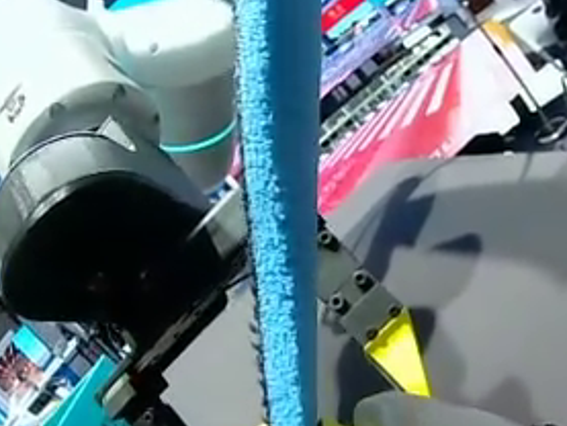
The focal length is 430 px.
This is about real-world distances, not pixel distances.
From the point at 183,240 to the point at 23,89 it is 12.4 centimetres.
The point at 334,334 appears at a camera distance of 44.1 centimetres.
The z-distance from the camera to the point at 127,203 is 13.7 centimetres.
